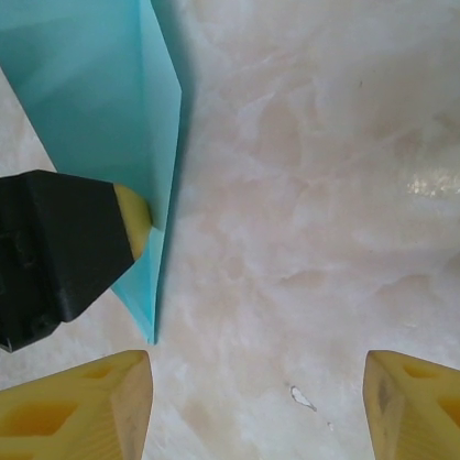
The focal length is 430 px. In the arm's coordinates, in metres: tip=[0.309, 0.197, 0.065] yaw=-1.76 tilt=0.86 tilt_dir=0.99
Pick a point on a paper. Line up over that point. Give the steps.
Paper: at (63, 12)
Spot straight below the gripper: (390, 307)
Gap right in the image ≈ -0.152 m
Gap up in the image ≈ 0.109 m
Image right, in the arm's axes = (cos(yaw), sin(yaw)) = (cos(-1.76), sin(-1.76)) = (-0.188, -0.982)
Image up, in the arm's axes = (-sin(yaw), cos(yaw)) = (0.982, -0.188)
Move = gap right × image right + gap up × image up = -0.152 × (-0.188, -0.982) + 0.109 × (0.982, -0.188) = (0.136, 0.129) m
New position = tip + move = (0.309, 0.197) + (0.136, 0.129) = (0.445, 0.326) m
Length of the move = √(0.136² + 0.129²) = 0.187 m
Lined up before moving (within 0.02 m)? 0.187 ≥ 0.02, so no
